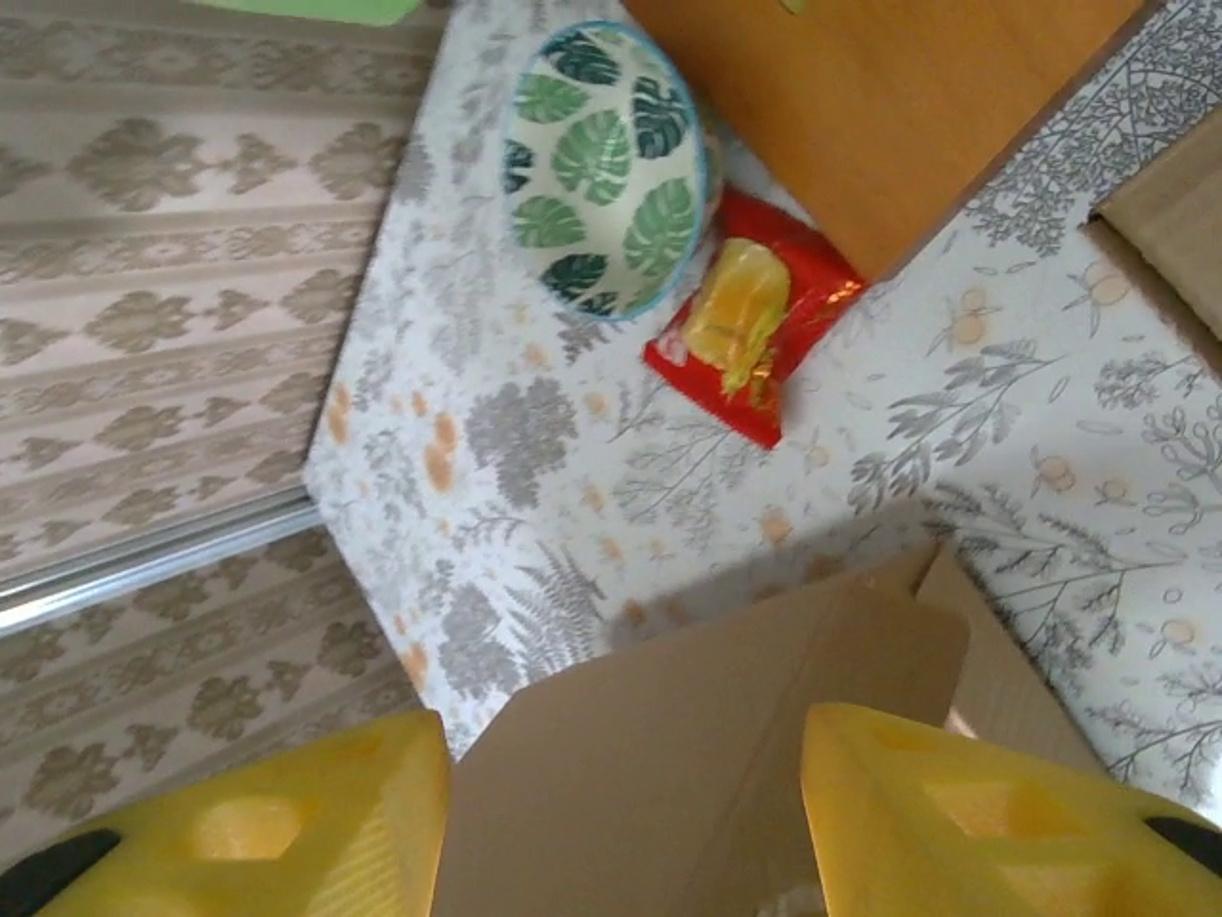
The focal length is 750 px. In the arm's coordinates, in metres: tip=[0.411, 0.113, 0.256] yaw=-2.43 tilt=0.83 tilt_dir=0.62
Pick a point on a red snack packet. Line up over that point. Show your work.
Red snack packet: pixel (755, 333)
Where the gripper would land: (1148, 379)
Offset right in the image ≈ -0.140 m
Offset up in the image ≈ 0.000 m
Image right, in the arm's axes = (cos(yaw), sin(yaw)) = (cos(-2.43), sin(-2.43)) = (-0.757, -0.653)
Image up, in the arm's axes = (-sin(yaw), cos(yaw)) = (0.653, -0.757)
Move = offset right × image right + offset up × image up = -0.140 × (-0.757, -0.653) + 0.000 × (0.653, -0.757) = (0.106, 0.091) m
Target = tip + move = (0.411, 0.113) + (0.106, 0.091) = (0.517, 0.204) m
Distance to move = √(0.106² + 0.091²) = 0.140 m
Lined up already (within 0.02 m)? 0.140 ≥ 0.02, so no
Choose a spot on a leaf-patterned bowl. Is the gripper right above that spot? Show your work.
Leaf-patterned bowl: pixel (585, 163)
Where the gripper would land: (1148, 379)
Offset right in the image ≈ -0.245 m
Offset up in the image ≈ 0.070 m
Image right, in the arm's axes = (cos(yaw), sin(yaw)) = (cos(-2.43), sin(-2.43)) = (-0.757, -0.653)
Image up, in the arm's axes = (-sin(yaw), cos(yaw)) = (0.653, -0.757)
Move = offset right × image right + offset up × image up = -0.245 × (-0.757, -0.653) + 0.070 × (0.653, -0.757) = (0.231, 0.107) m
Target = tip + move = (0.411, 0.113) + (0.231, 0.107) = (0.642, 0.220) m
Distance to move = √(0.231² + 0.107²) = 0.255 m
Lined up (within 0.02 m)? 0.255 ≥ 0.02, so no
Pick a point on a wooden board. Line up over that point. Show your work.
Wooden board: pixel (900, 94)
Where the gripper would land: (1148, 379)
Offset right in the image ≈ -0.087 m
Offset up in the image ≈ 0.090 m
Image right, in the arm's axes = (cos(yaw), sin(yaw)) = (cos(-2.43), sin(-2.43)) = (-0.757, -0.653)
Image up, in the arm's axes = (-sin(yaw), cos(yaw)) = (0.653, -0.757)
Move = offset right × image right + offset up × image up = -0.087 × (-0.757, -0.653) + 0.090 × (0.653, -0.757) = (0.125, -0.011) m
Target = tip + move = (0.411, 0.113) + (0.125, -0.011) = (0.536, 0.102) m
Distance to move = √(0.125² + (-0.011)²) = 0.125 m
Lined up already (within 0.02 m)? 0.125 ≥ 0.02, so no
